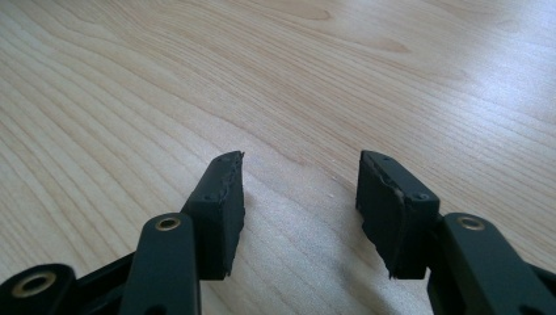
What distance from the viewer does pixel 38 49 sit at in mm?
161

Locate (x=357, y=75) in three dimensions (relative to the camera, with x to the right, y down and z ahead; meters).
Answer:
(0.041, -0.042, 0.147)

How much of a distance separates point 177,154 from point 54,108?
0.071 m

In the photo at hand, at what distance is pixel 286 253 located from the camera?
0.101 m

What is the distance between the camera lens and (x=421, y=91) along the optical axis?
14.1 cm

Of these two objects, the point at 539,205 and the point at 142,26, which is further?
the point at 142,26

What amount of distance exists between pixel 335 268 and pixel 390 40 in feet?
0.429

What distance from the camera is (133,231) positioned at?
10.6cm

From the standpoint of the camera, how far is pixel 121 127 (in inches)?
5.16

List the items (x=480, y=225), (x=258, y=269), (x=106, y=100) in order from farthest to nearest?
(x=106, y=100) → (x=258, y=269) → (x=480, y=225)

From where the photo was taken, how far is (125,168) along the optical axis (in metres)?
0.120

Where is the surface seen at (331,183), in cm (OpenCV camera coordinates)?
(2.2, 1.0, 11.5)

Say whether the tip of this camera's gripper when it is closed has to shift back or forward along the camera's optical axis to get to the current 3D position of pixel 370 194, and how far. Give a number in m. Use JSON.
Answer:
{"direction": "back", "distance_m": 0.029}

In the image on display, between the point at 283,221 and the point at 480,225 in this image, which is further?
the point at 283,221

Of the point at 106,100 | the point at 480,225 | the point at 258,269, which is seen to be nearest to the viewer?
the point at 480,225

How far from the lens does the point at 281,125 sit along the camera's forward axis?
0.131 meters

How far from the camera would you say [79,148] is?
125 millimetres

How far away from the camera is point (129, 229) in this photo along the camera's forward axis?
0.106 metres

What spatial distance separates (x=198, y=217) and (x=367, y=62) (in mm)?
128

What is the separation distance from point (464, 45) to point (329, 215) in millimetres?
132

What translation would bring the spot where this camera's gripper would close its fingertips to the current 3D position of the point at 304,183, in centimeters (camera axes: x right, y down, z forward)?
(0.2, 0.4, 0.3)

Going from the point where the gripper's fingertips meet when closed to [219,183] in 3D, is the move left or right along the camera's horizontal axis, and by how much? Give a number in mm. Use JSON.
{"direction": "left", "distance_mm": 23}

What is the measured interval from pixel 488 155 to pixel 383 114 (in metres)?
0.047

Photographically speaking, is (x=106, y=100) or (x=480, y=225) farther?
(x=106, y=100)

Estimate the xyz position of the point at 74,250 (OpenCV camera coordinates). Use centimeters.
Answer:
(-7.4, 3.4, 10.3)

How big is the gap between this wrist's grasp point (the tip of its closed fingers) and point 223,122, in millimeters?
45
